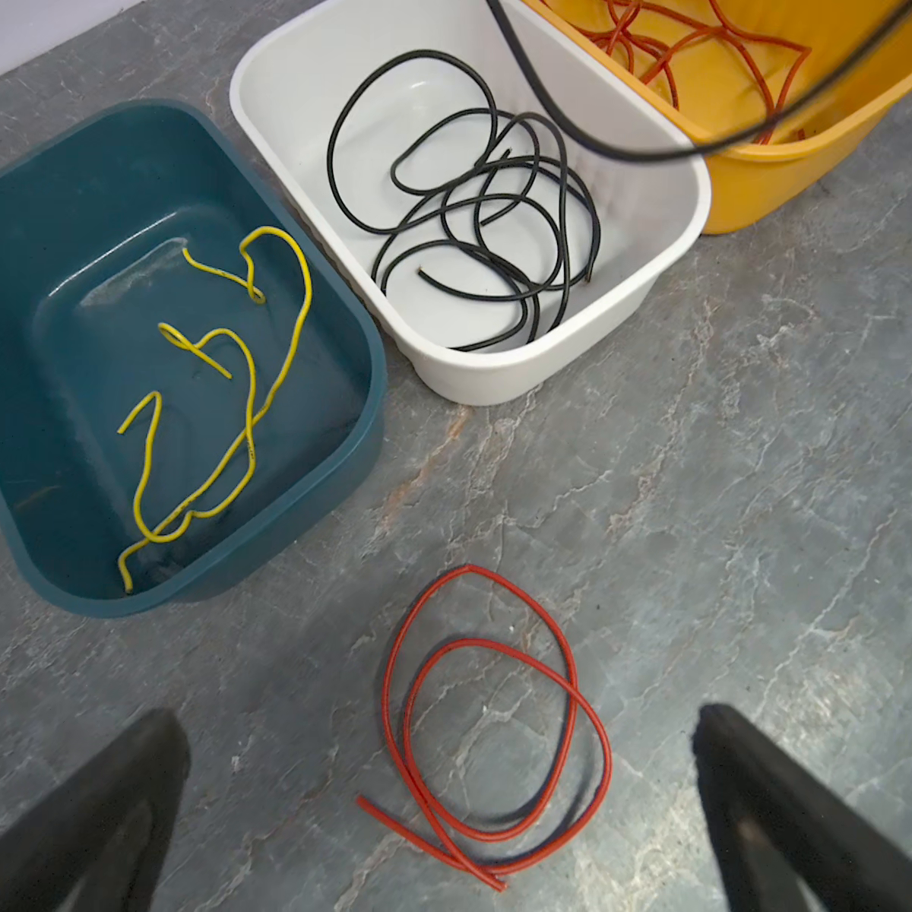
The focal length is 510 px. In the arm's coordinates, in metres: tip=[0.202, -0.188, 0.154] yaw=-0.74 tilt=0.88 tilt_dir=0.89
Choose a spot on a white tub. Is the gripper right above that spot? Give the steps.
White tub: pixel (305, 68)
Going straight down, the gripper lands at: (448, 713)
Error right in the picture ≈ -0.076 m
Error up in the picture ≈ 0.329 m
Picture right, in the arm's axes = (cos(yaw), sin(yaw)) = (cos(-0.74), sin(-0.74)) = (0.738, -0.674)
Picture up, in the arm's axes = (-sin(yaw), cos(yaw)) = (0.674, 0.738)
Move = error right * picture right + error up * picture up = -0.076 * (0.738, -0.674) + 0.329 * (0.674, 0.738) = (0.166, 0.294) m
Target = tip + move = (0.202, -0.188) + (0.166, 0.294) = (0.368, 0.106) m
Distance to move = sqrt(0.166^2 + 0.294^2) = 0.338 m
Lined up (within 0.02 m)? 0.338 >= 0.02, so no
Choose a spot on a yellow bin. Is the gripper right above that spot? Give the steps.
Yellow bin: pixel (761, 175)
Going straight down, the gripper lands at: (448, 713)
Error right in the picture ≈ 0.158 m
Error up in the picture ≈ 0.219 m
Picture right, in the arm's axes = (cos(yaw), sin(yaw)) = (cos(-0.74), sin(-0.74)) = (0.738, -0.674)
Picture up, in the arm's axes = (-sin(yaw), cos(yaw)) = (0.674, 0.738)
Move = error right * picture right + error up * picture up = 0.158 * (0.738, -0.674) + 0.219 * (0.674, 0.738) = (0.264, 0.055) m
Target = tip + move = (0.202, -0.188) + (0.264, 0.055) = (0.466, -0.133) m
Distance to move = sqrt(0.264^2 + 0.055^2) = 0.270 m
Lined up (within 0.02 m)? 0.270 >= 0.02, so no
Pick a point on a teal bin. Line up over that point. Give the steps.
Teal bin: pixel (51, 273)
Going straight down, the gripper lands at: (448, 713)
Error right in the picture ≈ -0.233 m
Error up in the picture ≈ 0.226 m
Picture right, in the arm's axes = (cos(yaw), sin(yaw)) = (cos(-0.74), sin(-0.74)) = (0.738, -0.674)
Picture up, in the arm's axes = (-sin(yaw), cos(yaw)) = (0.674, 0.738)
Move = error right * picture right + error up * picture up = -0.233 * (0.738, -0.674) + 0.226 * (0.674, 0.738) = (-0.020, 0.324) m
Target = tip + move = (0.202, -0.188) + (-0.020, 0.324) = (0.182, 0.136) m
Distance to move = sqrt((-0.020)^2 + 0.324^2) = 0.325 m
Lined up already (within 0.02 m)? 0.325 >= 0.02, so no
